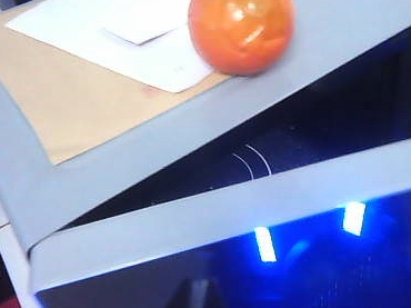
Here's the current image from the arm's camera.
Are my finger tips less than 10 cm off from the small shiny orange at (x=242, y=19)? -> nope
